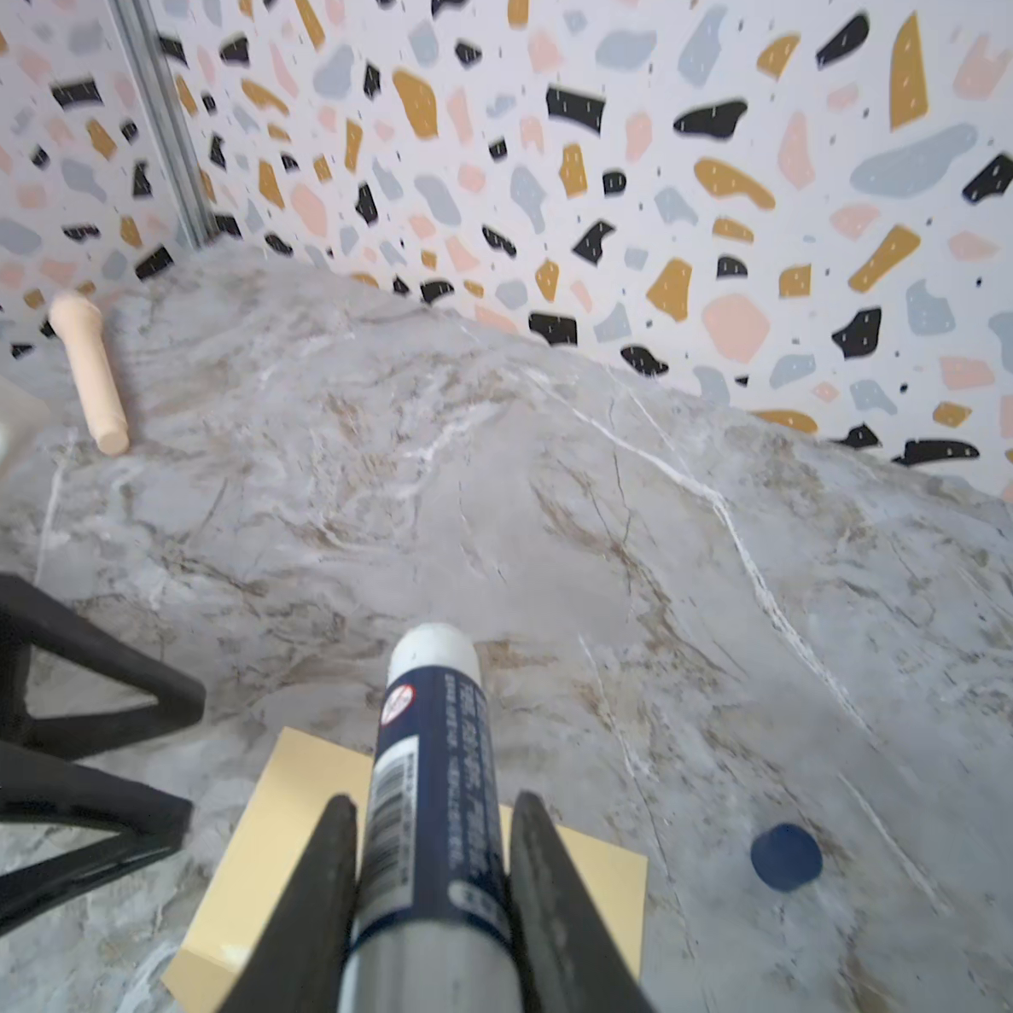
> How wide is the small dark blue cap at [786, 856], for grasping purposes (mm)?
approx. 33 millimetres
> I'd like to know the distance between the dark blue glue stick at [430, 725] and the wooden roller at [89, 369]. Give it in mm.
approx. 576 millimetres
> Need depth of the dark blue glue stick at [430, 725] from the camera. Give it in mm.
approx. 112 millimetres
